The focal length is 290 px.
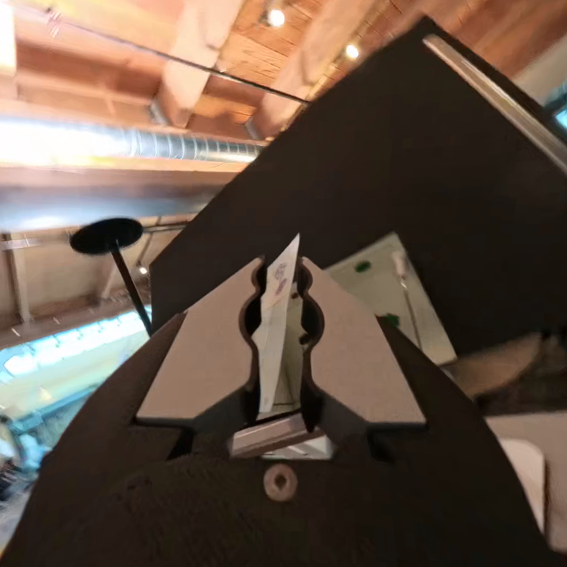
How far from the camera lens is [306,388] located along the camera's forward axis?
73 mm

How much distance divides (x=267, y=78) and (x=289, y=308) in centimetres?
378.8

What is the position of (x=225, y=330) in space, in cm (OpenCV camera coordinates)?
(-1.8, 1.4, 8.8)

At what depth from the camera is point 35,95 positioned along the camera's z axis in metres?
2.21

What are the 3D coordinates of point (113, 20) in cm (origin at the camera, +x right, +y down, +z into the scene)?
(-123.6, -191.1, 209.1)

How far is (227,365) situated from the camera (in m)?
0.08

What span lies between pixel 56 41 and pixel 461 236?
3.02 metres

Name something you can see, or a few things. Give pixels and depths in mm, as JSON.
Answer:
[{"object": "black board", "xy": [421, 164], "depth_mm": 226}]

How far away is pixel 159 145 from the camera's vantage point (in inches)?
90.74

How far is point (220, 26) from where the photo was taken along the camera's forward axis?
7.006 feet

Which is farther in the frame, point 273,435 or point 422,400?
point 273,435

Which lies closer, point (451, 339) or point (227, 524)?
point (227, 524)

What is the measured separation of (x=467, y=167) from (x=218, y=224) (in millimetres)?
268

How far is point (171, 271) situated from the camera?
0.41 m

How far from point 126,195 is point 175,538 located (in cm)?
312.7

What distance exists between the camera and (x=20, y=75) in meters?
2.09

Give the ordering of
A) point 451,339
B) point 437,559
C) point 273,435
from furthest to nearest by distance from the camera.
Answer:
point 273,435
point 451,339
point 437,559

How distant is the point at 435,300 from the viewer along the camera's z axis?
19.8 centimetres
